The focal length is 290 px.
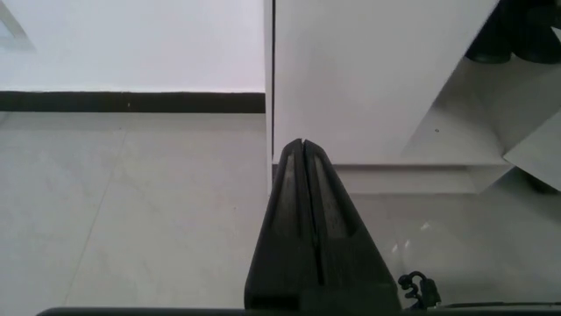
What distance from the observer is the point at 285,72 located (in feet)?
1.164

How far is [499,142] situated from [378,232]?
279mm

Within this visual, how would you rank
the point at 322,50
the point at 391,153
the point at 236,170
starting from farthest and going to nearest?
the point at 236,170, the point at 391,153, the point at 322,50

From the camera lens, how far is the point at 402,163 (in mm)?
510

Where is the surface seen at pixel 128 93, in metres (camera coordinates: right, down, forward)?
(-0.353, -0.157, 0.661)

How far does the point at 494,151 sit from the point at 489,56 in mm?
218

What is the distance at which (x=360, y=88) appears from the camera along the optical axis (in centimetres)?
38.0

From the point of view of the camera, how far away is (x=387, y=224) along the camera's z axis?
57.0 centimetres

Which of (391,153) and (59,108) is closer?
(391,153)

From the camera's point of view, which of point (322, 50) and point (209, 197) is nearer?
point (322, 50)

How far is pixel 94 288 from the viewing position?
0.486 metres

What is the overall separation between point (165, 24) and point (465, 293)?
29.32 inches

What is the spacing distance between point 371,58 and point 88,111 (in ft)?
2.225

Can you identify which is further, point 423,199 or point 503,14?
point 423,199

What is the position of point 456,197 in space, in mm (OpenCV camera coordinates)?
(382, 78, 610)

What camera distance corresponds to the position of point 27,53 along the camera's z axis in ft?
1.911

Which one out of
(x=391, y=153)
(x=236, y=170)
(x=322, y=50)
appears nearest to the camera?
(x=322, y=50)

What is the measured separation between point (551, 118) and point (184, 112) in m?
0.711

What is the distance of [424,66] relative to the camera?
1.171ft

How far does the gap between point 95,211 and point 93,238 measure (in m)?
0.057

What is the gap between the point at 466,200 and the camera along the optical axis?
1.987 ft

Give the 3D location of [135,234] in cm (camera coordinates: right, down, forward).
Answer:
(-27.6, 14.1, 54.1)

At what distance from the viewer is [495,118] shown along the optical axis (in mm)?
537
